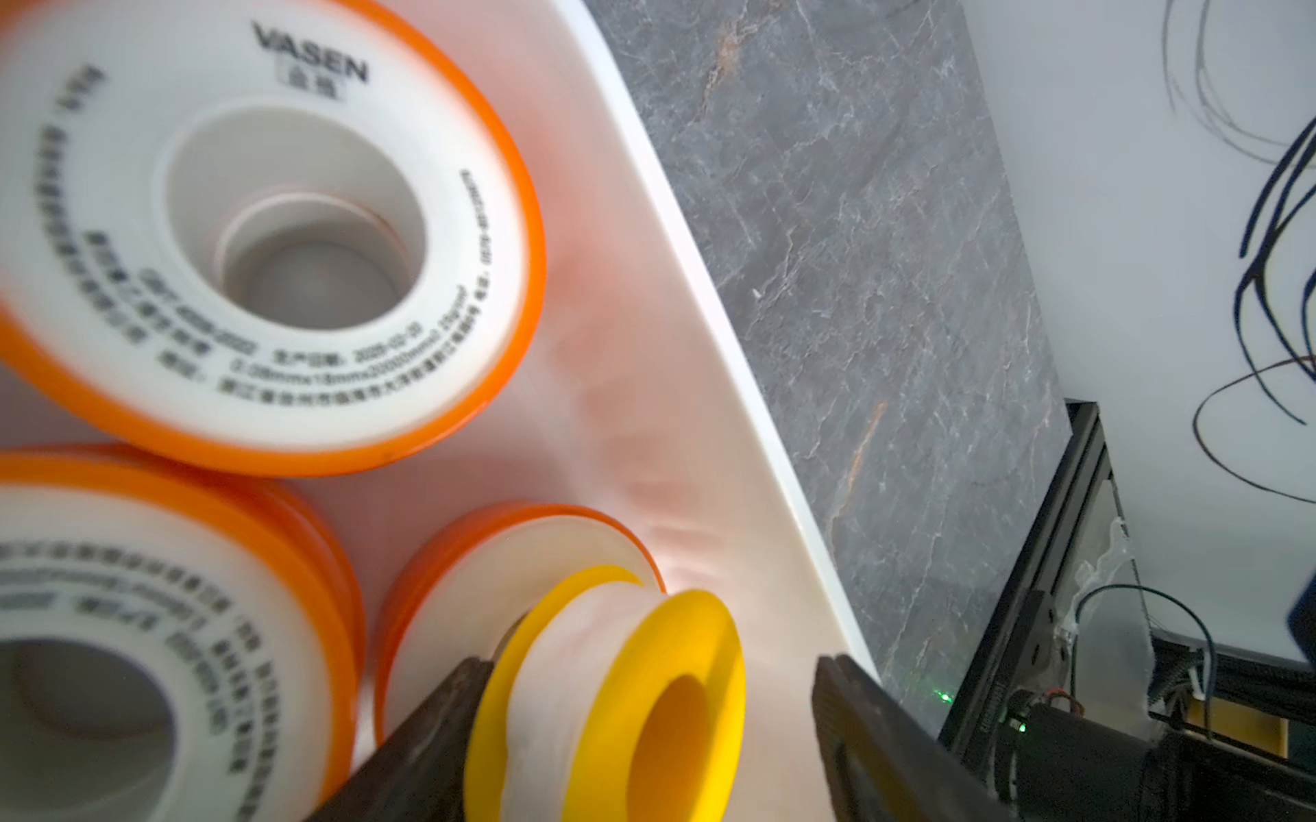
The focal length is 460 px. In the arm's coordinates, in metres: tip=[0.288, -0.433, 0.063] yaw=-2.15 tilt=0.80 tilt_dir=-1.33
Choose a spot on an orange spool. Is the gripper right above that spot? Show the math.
Orange spool: pixel (498, 570)
Going straight down, the gripper lands at: (654, 675)
Offset right in the picture ≈ -0.026 m
Offset up in the picture ≈ 0.020 m
Picture right, in the arm's axes = (cos(yaw), sin(yaw)) = (cos(-2.15), sin(-2.15)) = (-0.547, -0.837)
Picture up, in the arm's axes = (-sin(yaw), cos(yaw)) = (0.837, -0.547)
Move = offset right * picture right + offset up * picture up = -0.026 * (-0.547, -0.837) + 0.020 * (0.837, -0.547) = (0.031, 0.011) m
Target = tip + move = (0.288, -0.433) + (0.031, 0.011) = (0.319, -0.422) m
Length of the move = sqrt(0.031^2 + 0.011^2) = 0.033 m
Lined up (within 0.02 m)? 0.033 >= 0.02, so no
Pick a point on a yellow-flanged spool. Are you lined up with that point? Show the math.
Yellow-flanged spool: pixel (611, 703)
Going straight down, the gripper lands at: (654, 675)
Offset right in the picture ≈ -0.019 m
Offset up in the picture ≈ 0.007 m (as if seen from straight overhead; perspective puts the point's pixel below the landing spot)
Picture right, in the arm's axes = (cos(yaw), sin(yaw)) = (cos(-2.15), sin(-2.15)) = (-0.547, -0.837)
Picture up, in the arm's axes = (-sin(yaw), cos(yaw)) = (0.837, -0.547)
Move = offset right * picture right + offset up * picture up = -0.019 * (-0.547, -0.837) + 0.007 * (0.837, -0.547) = (0.016, 0.012) m
Target = tip + move = (0.288, -0.433) + (0.016, 0.012) = (0.304, -0.421) m
Length of the move = sqrt(0.016^2 + 0.012^2) = 0.02000 m
Lined up (within 0.02 m)? 0.02000 >= 0.02, so no
